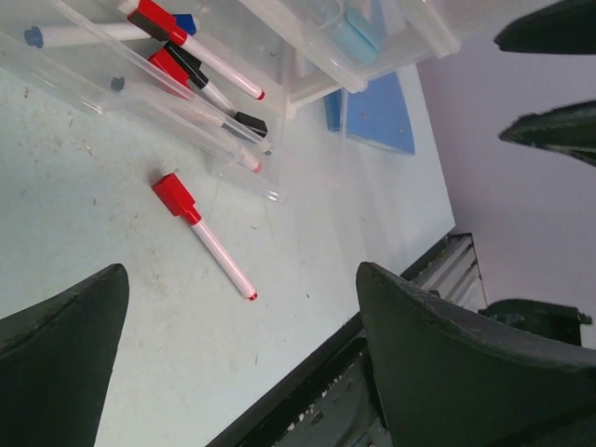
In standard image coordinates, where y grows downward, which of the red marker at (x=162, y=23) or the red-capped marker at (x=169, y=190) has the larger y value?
the red-capped marker
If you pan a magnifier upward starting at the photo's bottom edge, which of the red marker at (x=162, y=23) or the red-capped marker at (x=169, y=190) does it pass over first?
the red-capped marker
